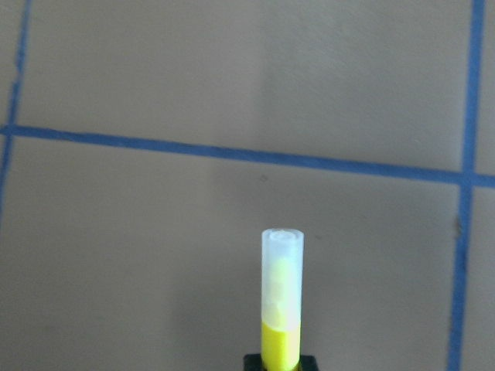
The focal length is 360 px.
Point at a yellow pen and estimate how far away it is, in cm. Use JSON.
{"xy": [282, 245], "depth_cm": 12.9}
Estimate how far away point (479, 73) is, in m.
0.284
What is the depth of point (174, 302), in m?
0.300
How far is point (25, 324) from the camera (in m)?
0.316
